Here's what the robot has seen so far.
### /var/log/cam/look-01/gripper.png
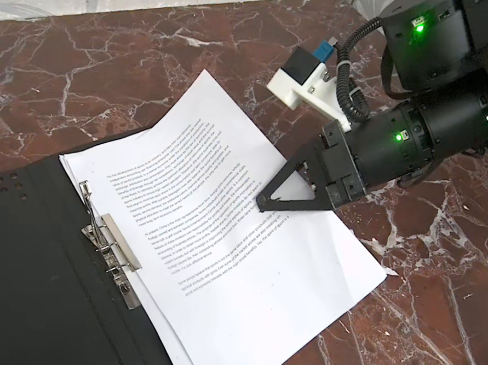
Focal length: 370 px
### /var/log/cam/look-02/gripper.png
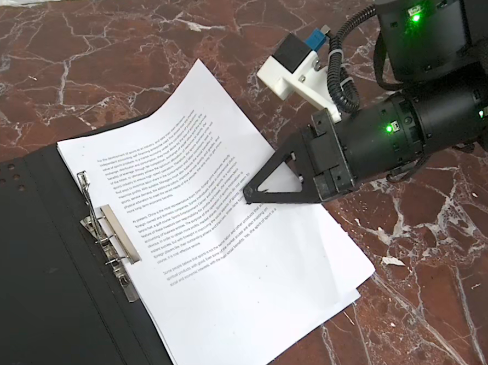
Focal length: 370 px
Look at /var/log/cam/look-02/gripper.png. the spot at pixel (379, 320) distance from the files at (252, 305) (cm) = 14
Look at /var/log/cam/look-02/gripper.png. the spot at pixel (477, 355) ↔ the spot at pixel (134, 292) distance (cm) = 37
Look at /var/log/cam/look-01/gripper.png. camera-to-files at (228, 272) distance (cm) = 39
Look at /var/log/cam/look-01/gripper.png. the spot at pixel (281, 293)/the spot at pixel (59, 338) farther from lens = spot at pixel (281, 293)
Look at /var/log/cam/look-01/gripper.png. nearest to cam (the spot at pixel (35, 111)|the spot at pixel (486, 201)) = spot at pixel (35, 111)
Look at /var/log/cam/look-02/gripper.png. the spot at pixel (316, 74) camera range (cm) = 37
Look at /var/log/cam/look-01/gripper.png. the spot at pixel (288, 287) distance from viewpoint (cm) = 41
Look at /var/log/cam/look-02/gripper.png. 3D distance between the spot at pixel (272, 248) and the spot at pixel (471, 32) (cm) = 23
